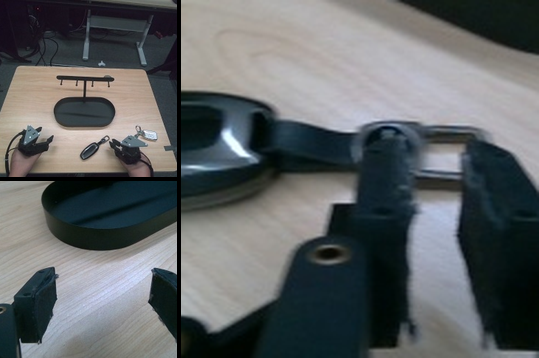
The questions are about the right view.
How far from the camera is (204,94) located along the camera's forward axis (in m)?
0.15

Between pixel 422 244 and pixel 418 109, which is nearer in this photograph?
pixel 422 244

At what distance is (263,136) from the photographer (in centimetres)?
14.4

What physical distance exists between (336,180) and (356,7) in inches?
3.35

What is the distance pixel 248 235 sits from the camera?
0.14 meters

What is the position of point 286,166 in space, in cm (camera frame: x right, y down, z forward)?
(-2.2, -0.4, 14.9)

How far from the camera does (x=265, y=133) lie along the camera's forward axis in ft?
0.47

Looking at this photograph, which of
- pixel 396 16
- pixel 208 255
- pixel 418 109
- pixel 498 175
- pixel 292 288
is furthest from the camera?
pixel 396 16

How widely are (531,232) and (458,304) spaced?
5.8cm

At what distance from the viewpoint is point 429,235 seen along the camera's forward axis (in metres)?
0.14

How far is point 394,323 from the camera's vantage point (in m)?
0.08

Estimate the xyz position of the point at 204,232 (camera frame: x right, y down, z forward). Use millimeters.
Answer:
(-45, 16, 144)

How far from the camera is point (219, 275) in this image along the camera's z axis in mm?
136

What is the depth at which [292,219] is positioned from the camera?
14.4 centimetres

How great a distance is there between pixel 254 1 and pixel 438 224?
5.07 inches

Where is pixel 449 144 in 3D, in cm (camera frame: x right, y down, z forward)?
(2.9, -1.1, 15.3)

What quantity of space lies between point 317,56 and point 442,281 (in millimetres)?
99

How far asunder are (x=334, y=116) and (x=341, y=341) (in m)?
0.12

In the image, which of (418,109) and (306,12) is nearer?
(418,109)

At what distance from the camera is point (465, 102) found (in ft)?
0.54

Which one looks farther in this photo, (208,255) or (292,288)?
(208,255)

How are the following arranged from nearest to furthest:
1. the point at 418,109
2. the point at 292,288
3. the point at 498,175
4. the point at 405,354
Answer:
the point at 292,288, the point at 498,175, the point at 405,354, the point at 418,109
